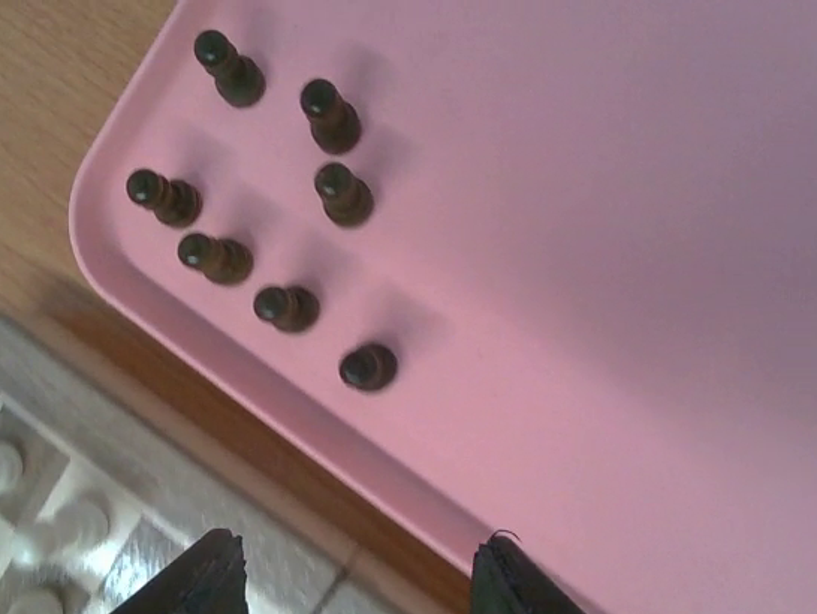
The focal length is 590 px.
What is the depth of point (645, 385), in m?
0.169
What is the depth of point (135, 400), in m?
0.185
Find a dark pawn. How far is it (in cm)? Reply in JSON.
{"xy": [241, 83], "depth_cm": 18.3}
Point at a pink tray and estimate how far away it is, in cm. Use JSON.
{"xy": [590, 262], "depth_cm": 17.2}
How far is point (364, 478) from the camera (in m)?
0.176
